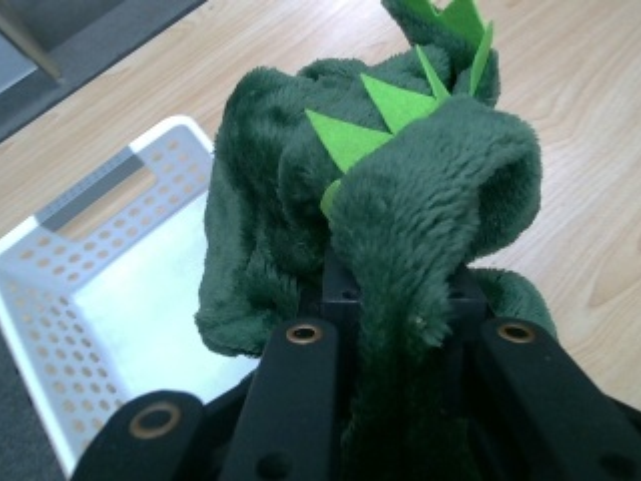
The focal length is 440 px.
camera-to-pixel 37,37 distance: 144.4 cm
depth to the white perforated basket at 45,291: 33.3 cm
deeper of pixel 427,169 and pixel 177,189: pixel 177,189
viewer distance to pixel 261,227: 15.0 cm
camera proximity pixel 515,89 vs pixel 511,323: pixel 511,323
